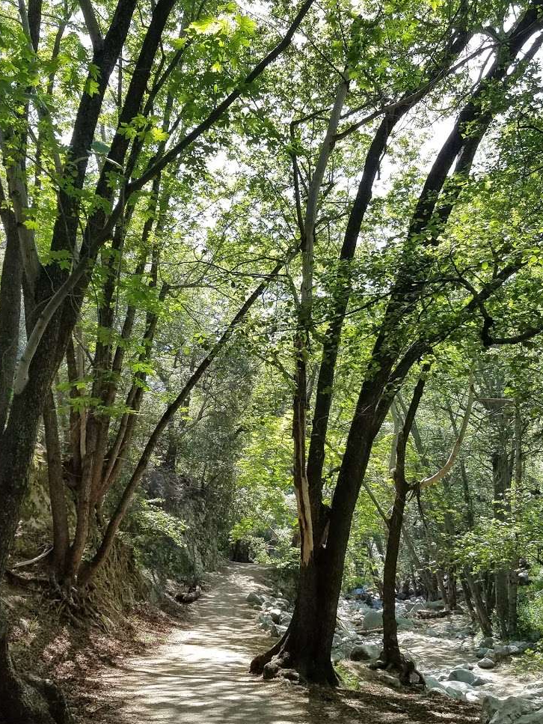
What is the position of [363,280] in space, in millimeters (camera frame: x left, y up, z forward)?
(-908, 810, 6025)

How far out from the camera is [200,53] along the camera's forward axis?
14.7ft

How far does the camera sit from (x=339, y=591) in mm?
8169

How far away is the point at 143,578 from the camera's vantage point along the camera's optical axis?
14.4m

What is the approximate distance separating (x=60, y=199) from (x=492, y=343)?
152 inches

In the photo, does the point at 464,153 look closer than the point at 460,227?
No

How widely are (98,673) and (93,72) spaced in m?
7.25

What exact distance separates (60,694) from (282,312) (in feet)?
14.2

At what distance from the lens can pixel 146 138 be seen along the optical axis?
5.14m

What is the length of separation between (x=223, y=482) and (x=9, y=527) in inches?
864

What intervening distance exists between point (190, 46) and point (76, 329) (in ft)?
17.5

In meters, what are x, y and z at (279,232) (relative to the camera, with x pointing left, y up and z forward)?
(-0.12, 2.06, 9.62)

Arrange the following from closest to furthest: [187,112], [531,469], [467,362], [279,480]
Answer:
[187,112]
[467,362]
[279,480]
[531,469]

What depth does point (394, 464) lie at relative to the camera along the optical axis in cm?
1129

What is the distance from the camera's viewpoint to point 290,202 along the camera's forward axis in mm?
10118

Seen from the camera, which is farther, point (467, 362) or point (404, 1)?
point (467, 362)

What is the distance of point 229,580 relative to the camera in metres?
25.1

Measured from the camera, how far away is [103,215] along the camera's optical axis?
17.0 feet

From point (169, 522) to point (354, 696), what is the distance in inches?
305

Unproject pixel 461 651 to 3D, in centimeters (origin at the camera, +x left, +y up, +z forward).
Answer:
(-590, -897, 1883)

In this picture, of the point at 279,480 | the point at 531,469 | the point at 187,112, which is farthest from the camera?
the point at 531,469

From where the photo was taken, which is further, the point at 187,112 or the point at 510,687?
the point at 510,687

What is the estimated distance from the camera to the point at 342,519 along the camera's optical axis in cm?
837
